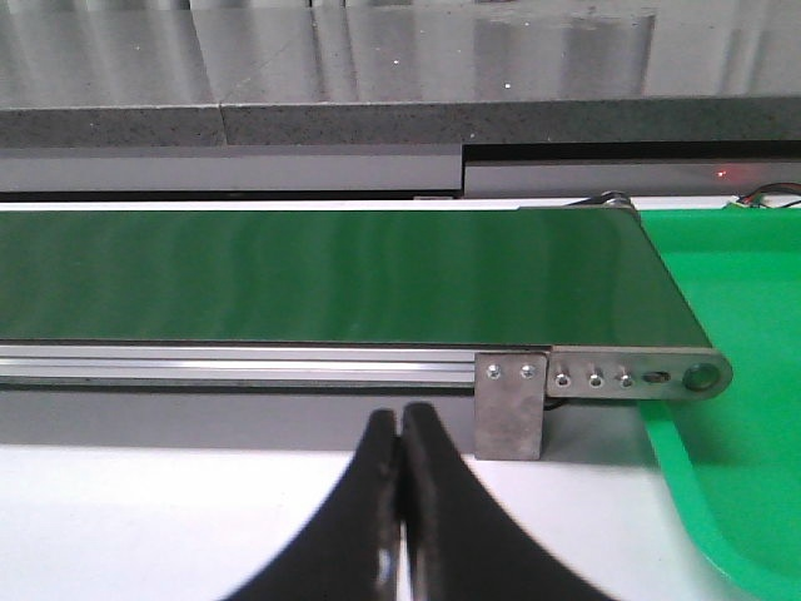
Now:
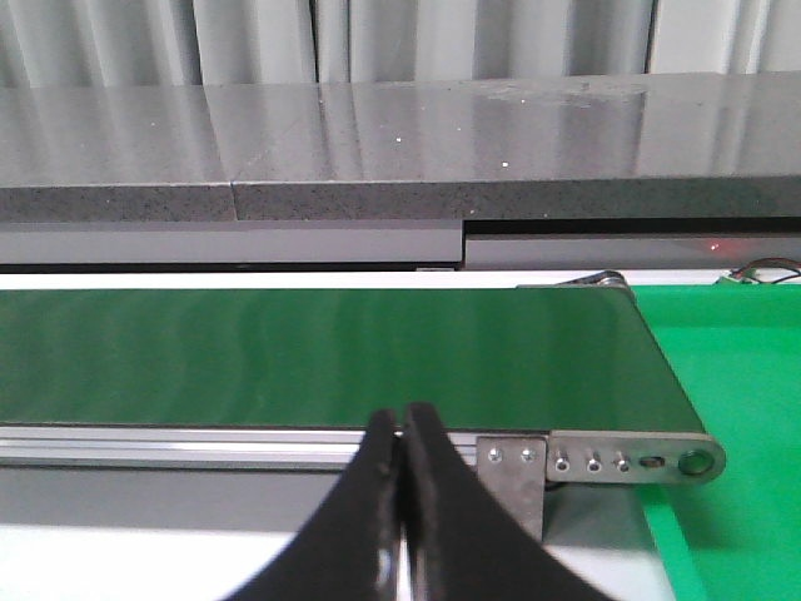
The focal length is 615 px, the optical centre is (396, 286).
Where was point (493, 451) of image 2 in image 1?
[492, 367]
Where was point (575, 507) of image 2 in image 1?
[574, 423]
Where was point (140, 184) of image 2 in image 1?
[125, 106]
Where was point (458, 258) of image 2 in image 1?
[457, 186]
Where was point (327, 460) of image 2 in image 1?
[322, 377]
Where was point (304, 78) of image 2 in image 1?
[297, 2]
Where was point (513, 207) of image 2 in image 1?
[516, 130]
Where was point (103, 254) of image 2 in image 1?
[90, 182]
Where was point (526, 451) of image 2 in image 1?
[526, 367]
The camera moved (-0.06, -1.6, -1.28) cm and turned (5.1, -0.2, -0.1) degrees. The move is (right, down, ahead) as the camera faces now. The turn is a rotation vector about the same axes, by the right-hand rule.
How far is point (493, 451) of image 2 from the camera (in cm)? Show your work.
Same point in image 1: (492, 367)
Lens distortion: small
With the camera's turn undone = (492, 367) rotated by (-5.1, 0.2, 0.1) degrees = (496, 424)
Shift in y = 424 − 451 = -27 px
Pixels from centre = 424 − 286 = 138 px
Depth = (focal length × move down − pixels from centre × move ahead) / shift = (615 × (-1.6) − 138 × (-1.28)) / (-27) = (-984 − (-176.64)) / (-27) = -807.36 / (-27) = 29.9 cm
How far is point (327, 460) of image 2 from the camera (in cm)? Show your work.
Same point in image 1: (322, 377)
Lens distortion: small
With the camera's turn undone = (322, 377) rotated by (-5.1, 0.2, 0.1) degrees = (323, 434)
Shift in y = 434 − 460 = -26 px
Pixels from centre = 434 − 286 = 148 px
Depth = (focal length × move down − pixels from centre × move ahead) / shift = (615 × (-1.6) − 148 × (-1.28)) / (-26) = (-984 − (-189.44)) / (-26) = -794.56 / (-26) = 30.6 cm
